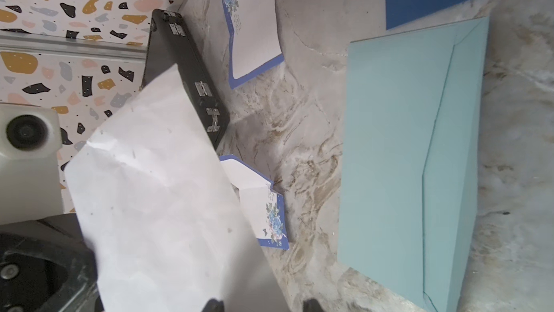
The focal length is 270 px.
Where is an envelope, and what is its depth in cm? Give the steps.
Position in the image: (410, 157)
Endpoints: (402, 296), (418, 30)
Apparent size = √((418 - 402)² + (296 - 30)²) = 266 px
Real size ≈ 22.0 cm
Depth = focal length × real size / apparent size = 270 × 22.0 / 266 = 22.3 cm
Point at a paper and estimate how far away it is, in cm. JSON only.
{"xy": [166, 228], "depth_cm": 10.9}
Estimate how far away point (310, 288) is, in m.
0.35
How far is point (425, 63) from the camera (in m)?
0.22
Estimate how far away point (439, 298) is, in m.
0.23
